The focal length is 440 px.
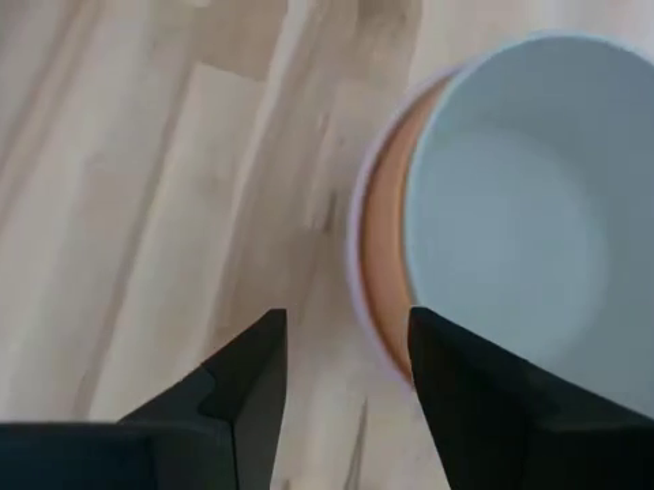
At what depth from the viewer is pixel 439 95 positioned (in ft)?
0.562

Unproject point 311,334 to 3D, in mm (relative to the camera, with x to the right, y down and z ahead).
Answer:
(-10, 54, 265)

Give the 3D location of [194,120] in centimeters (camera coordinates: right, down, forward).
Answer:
(-8.1, -7.6, 26.4)

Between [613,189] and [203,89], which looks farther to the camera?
[203,89]

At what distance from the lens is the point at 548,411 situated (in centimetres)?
6.0

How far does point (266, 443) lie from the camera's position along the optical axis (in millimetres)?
77

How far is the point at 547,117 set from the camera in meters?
0.235

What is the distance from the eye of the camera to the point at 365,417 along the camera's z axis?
267mm

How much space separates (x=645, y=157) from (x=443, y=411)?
0.208 metres

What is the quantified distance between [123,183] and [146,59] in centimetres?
7.8

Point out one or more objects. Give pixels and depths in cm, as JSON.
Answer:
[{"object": "grey bowl", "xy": [548, 217], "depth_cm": 25.4}]

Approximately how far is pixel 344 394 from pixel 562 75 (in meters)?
0.203

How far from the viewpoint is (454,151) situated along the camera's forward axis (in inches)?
9.39

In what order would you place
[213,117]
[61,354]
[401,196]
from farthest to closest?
[213,117], [61,354], [401,196]

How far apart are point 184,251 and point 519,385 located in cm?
21.9

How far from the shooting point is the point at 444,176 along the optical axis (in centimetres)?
23.9

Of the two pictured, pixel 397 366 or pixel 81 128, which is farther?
pixel 81 128

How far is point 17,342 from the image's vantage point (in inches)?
9.09
